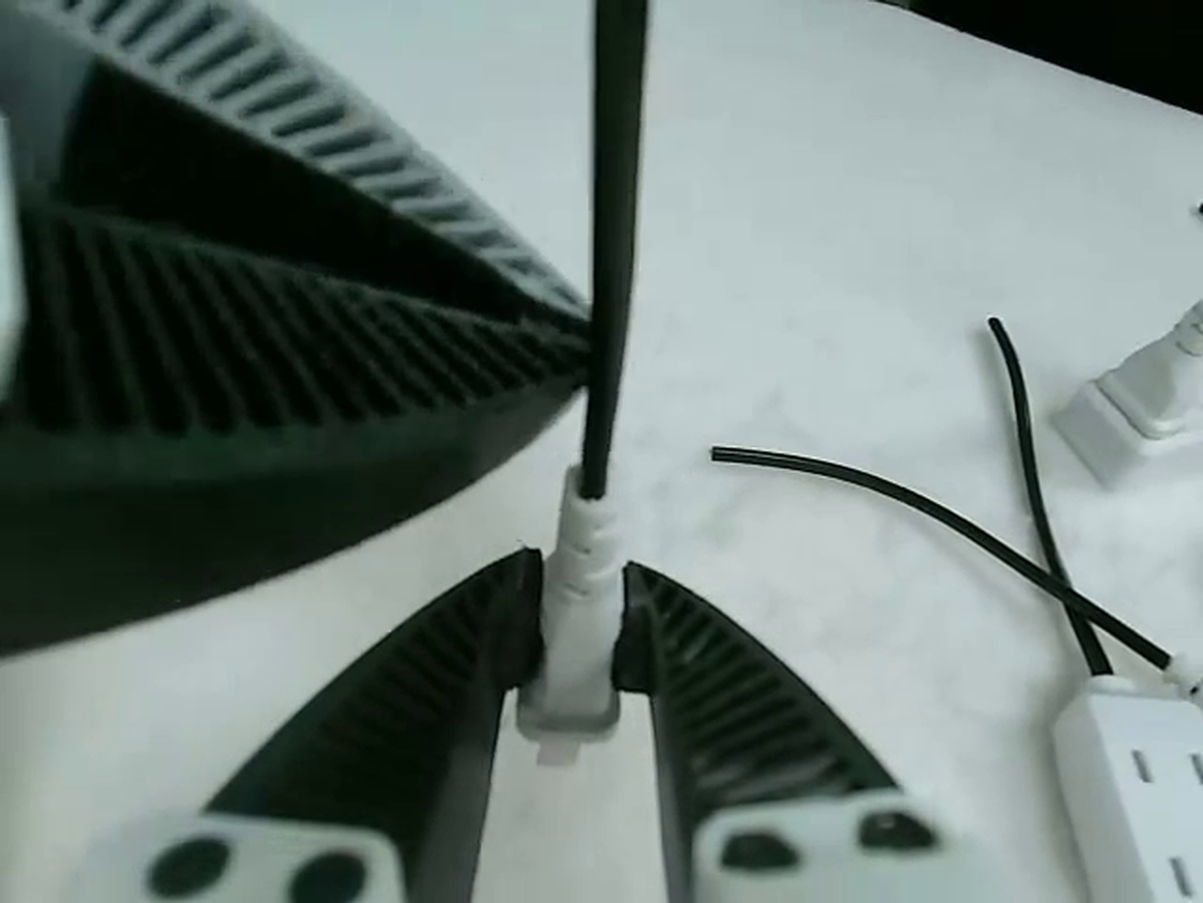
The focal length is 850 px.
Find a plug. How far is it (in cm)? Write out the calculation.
Pixel: (570, 659)
Edge pixels: (542, 596), (623, 609)
Span in pixels = √((623 - 542)² + (609 - 596)²) = 82 px
Real span ≈ 1.2 cm
Depth = focal length × real span / span in pixels = 850 × 1.2 / 82 = 12.4 cm
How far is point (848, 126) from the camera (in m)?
0.387
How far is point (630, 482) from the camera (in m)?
0.260
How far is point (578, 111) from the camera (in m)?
0.402
